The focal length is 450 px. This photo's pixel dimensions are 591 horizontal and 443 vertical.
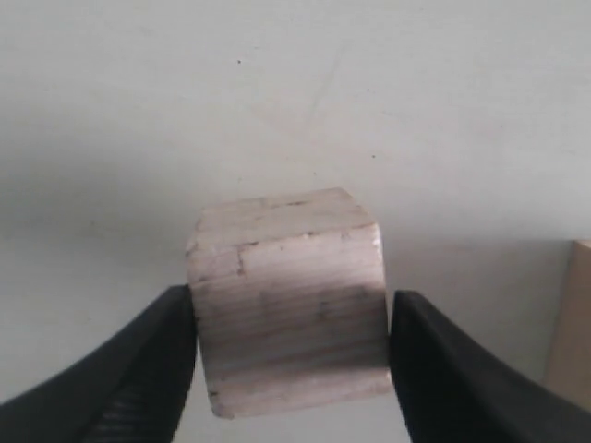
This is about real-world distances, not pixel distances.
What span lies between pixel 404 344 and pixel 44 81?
18.2cm

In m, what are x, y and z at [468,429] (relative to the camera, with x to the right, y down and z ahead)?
(0.029, 0.037, 0.075)

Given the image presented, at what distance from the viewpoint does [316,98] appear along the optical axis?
0.654 ft

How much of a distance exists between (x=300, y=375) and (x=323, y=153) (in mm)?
123

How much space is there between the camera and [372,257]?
0.108m

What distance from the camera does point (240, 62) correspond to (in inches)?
7.72

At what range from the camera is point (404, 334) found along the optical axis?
0.107 m

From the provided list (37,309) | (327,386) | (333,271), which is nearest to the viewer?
(327,386)

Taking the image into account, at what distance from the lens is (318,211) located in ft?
0.425

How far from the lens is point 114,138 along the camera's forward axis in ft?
0.667

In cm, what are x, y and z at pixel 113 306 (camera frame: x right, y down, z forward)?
(-8.7, 5.1, 22.0)

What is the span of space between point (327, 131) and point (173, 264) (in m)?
0.095

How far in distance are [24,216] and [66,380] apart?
6.42 inches

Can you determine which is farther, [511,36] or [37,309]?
[37,309]

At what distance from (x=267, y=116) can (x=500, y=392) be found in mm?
152

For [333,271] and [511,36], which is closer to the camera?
[333,271]

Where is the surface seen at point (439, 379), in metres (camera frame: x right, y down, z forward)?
(0.028, 0.034, 0.088)

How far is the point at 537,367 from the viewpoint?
8.90 inches

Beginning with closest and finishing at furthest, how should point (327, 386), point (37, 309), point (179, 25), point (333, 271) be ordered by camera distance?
point (327, 386), point (333, 271), point (179, 25), point (37, 309)

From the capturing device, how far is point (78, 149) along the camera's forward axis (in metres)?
0.204

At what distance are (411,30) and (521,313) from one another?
0.142 m

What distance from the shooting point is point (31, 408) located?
0.220 ft

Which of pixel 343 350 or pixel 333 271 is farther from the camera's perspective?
pixel 333 271
